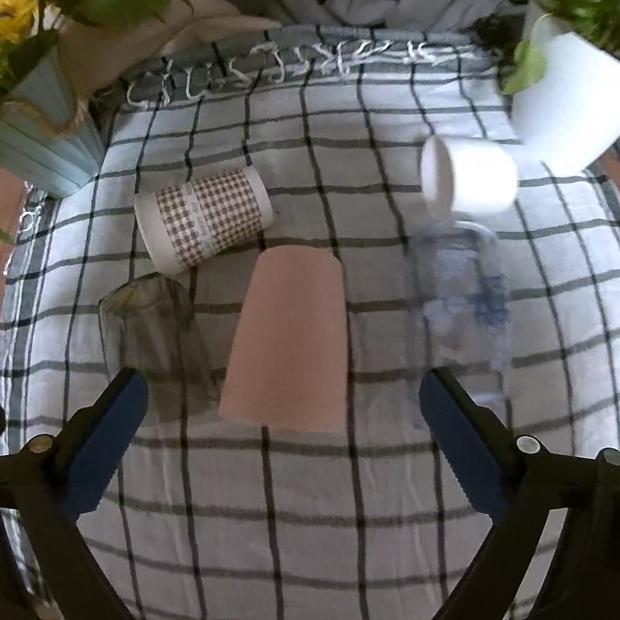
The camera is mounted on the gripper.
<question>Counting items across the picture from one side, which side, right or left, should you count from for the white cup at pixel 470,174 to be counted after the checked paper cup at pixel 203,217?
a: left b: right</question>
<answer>a</answer>
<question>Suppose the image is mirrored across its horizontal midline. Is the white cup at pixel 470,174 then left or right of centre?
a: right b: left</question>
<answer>a</answer>
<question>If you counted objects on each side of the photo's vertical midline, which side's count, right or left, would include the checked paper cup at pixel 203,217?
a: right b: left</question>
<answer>b</answer>
